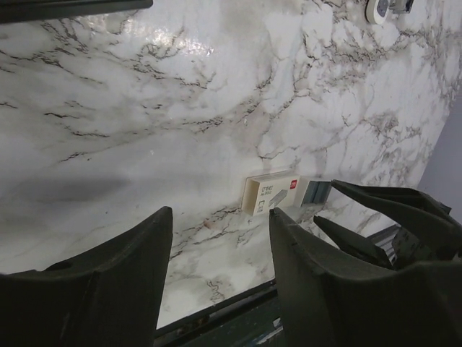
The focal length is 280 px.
Still short of the small white staple box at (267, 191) after the jaws advance 0.029m straight ahead?
1. Yes
2. No
1
Does the extended centerline of the gripper come within 0.047m of the small white staple box?
1. Yes
2. No
2
